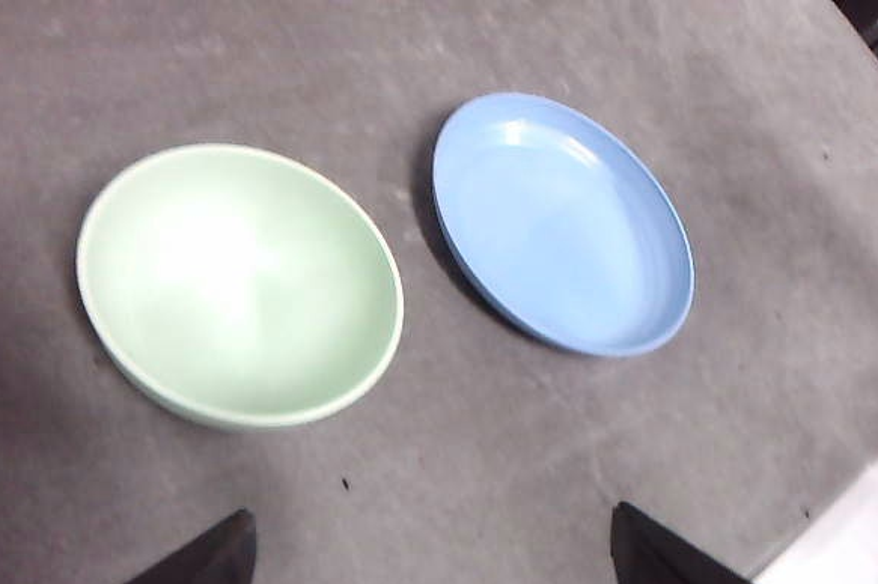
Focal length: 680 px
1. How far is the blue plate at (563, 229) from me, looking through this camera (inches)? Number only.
18.7
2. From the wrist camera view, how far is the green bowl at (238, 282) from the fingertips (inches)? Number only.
10.0
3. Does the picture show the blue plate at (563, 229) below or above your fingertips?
above
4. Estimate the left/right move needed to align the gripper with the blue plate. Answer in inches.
right by 3.5
